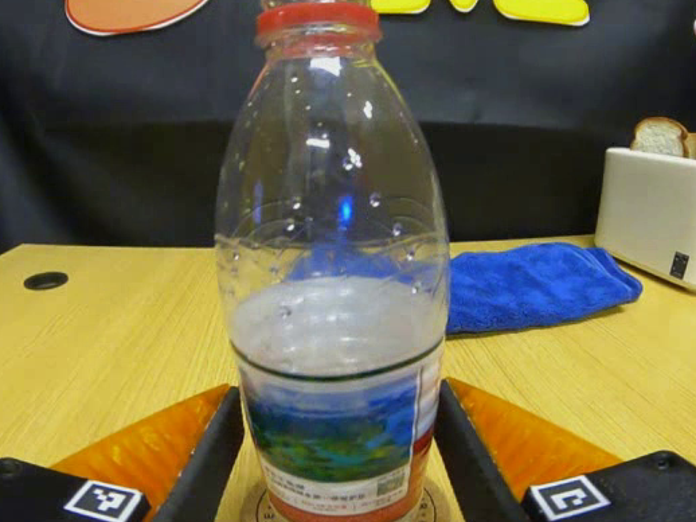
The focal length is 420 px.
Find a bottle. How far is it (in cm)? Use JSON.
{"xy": [331, 232], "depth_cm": 8.3}
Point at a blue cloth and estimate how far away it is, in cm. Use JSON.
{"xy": [535, 285], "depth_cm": 34.5}
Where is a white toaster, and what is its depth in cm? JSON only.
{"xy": [677, 205], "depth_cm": 35.7}
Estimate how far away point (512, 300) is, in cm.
32.6
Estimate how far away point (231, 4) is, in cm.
46.7
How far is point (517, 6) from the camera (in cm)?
46.6
